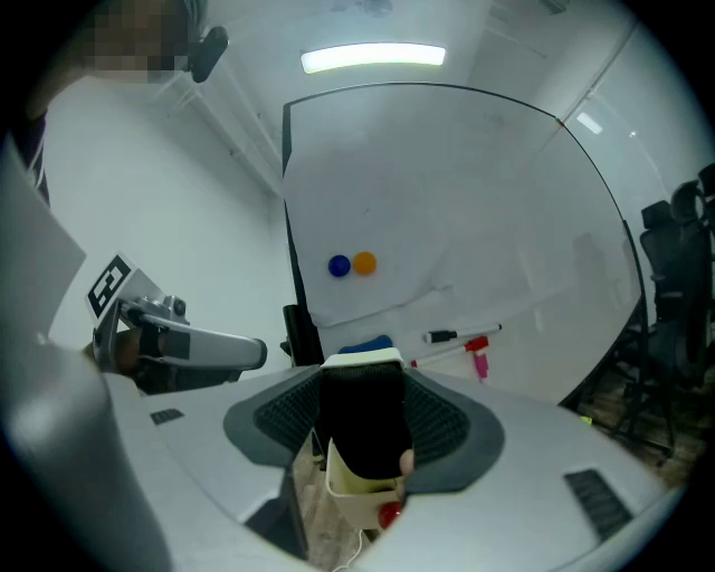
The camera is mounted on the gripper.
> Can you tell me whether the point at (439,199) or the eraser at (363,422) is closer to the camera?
The eraser at (363,422).
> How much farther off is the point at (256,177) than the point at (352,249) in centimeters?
195.4cm.
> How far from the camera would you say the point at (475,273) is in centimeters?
21.1cm.
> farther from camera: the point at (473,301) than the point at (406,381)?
Yes.
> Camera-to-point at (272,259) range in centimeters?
250.7cm.
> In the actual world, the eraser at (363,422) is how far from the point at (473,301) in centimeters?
20.5cm.
